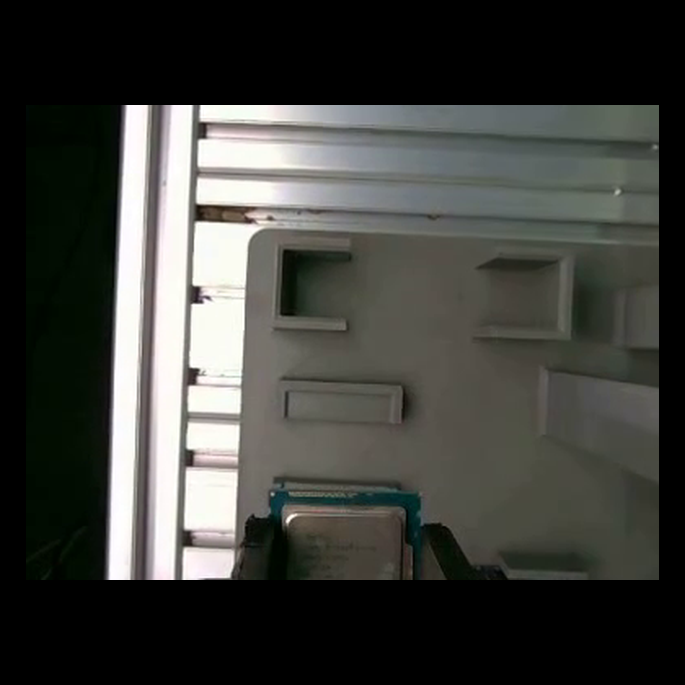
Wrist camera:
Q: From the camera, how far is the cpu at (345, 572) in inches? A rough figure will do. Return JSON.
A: {"value_in": 6}
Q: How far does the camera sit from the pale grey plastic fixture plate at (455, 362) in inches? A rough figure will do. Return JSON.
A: {"value_in": 12}
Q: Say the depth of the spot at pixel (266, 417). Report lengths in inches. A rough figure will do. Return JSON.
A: {"value_in": 12}
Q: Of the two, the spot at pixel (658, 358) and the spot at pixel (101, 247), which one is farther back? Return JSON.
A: {"value": "spot at pixel (101, 247)"}
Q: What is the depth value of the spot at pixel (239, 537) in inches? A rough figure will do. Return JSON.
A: {"value_in": 12}
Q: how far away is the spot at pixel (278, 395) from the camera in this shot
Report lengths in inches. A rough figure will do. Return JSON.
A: {"value_in": 12}
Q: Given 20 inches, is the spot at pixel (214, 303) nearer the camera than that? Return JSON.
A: {"value": true}
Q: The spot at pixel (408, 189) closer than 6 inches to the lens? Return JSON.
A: {"value": false}
